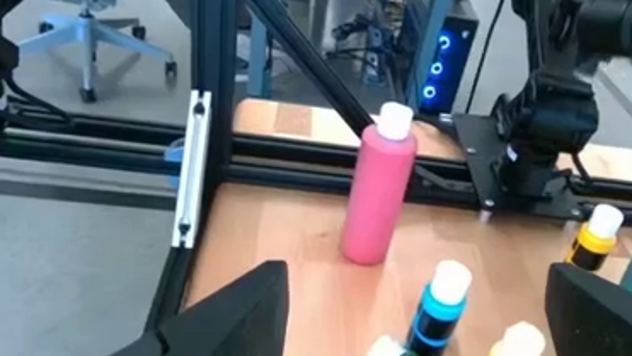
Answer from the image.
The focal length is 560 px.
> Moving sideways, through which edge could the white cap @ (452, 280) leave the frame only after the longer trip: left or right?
left
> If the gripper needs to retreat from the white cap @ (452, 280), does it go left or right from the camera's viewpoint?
left
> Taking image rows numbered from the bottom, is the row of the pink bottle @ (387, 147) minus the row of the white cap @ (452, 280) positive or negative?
positive
